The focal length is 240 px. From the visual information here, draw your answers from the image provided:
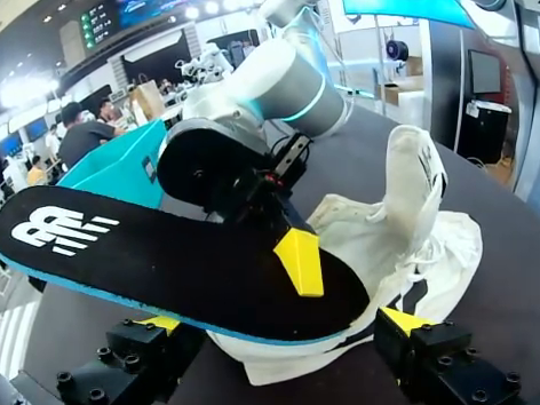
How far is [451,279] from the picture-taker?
0.518 ft

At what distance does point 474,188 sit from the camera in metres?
0.309

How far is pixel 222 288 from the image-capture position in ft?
0.341

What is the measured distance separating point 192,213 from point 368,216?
0.335m

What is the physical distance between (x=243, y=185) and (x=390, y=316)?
14.3 centimetres

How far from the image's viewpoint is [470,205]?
11.11 inches

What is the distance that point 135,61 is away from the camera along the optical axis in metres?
4.647

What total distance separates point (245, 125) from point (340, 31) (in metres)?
4.919

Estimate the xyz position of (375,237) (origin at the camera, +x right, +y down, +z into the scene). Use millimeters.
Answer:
(83, 27, 176)

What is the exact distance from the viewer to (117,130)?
5.571ft

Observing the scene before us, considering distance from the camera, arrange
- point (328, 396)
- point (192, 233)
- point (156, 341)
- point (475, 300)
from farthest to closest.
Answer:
1. point (475, 300)
2. point (328, 396)
3. point (192, 233)
4. point (156, 341)

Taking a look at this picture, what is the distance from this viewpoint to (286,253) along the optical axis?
0.142 m

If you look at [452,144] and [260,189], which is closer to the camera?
[260,189]

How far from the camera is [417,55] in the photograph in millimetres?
2325

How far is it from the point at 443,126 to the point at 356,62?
1119mm

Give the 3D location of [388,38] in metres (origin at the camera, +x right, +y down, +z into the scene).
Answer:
(1.679, -2.503, 2.679)

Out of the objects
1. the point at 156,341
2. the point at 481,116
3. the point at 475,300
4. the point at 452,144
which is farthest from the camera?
the point at 452,144

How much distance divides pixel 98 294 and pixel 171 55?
644.9 centimetres

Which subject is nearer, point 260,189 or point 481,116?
point 260,189

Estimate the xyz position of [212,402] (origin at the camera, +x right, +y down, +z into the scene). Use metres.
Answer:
(-0.059, 0.182, 0.163)

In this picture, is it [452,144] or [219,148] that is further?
[452,144]

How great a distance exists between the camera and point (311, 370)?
0.171 metres

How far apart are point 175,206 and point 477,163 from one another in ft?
7.413
